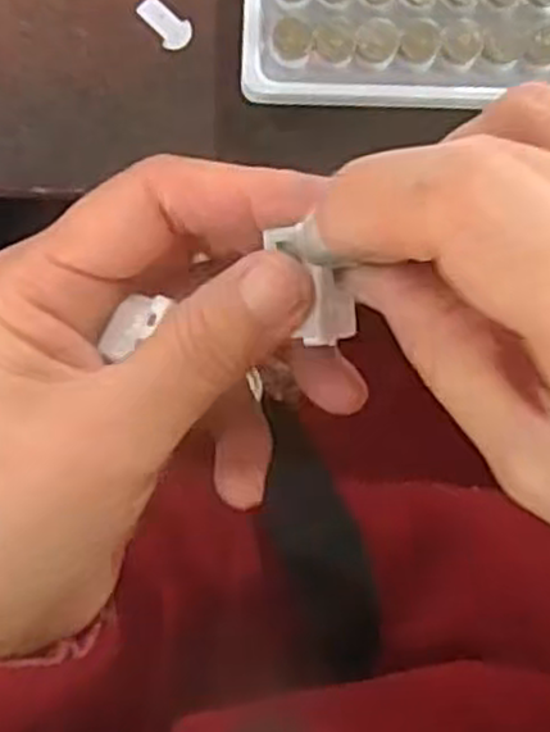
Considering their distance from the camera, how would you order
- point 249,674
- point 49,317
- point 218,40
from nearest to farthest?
point 49,317
point 218,40
point 249,674

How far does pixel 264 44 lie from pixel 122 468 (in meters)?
0.129

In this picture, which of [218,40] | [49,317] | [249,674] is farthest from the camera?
[249,674]

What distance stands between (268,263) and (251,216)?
0.014 meters

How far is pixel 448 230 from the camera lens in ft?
0.468

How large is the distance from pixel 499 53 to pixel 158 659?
8.84 inches

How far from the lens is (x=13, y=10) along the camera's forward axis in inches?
10.26

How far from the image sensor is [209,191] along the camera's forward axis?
20.1 cm

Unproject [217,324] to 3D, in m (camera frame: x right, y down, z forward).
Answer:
(-0.013, -0.009, 0.198)

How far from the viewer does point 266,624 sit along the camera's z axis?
331 mm

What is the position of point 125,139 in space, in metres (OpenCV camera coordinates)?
(-0.044, -0.067, 0.265)

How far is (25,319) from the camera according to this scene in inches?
7.99

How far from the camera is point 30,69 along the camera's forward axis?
262 millimetres

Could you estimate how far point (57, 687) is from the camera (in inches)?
8.75

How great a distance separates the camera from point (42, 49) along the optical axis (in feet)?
0.859

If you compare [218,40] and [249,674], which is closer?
[218,40]

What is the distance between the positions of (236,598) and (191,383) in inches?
6.19

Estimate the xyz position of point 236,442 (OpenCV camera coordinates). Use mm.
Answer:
(-9, 17, 218)

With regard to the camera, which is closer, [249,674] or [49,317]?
[49,317]

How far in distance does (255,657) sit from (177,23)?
0.688ft

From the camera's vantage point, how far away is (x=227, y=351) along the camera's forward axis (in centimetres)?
19.8

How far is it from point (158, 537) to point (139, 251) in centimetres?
16.5
